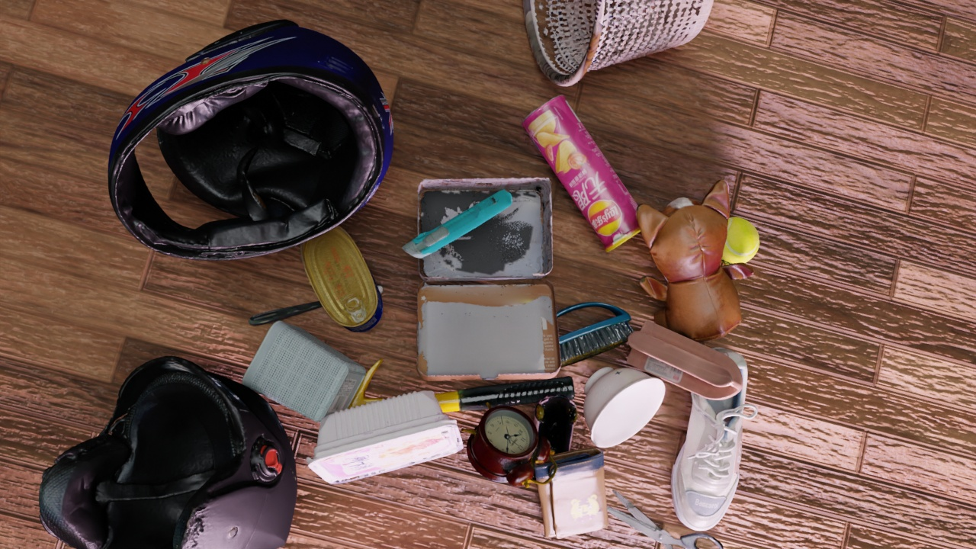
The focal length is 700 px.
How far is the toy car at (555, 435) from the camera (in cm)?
91.4
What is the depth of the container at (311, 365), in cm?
86.9
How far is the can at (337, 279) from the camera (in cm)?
90.2
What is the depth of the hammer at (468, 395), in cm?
92.0
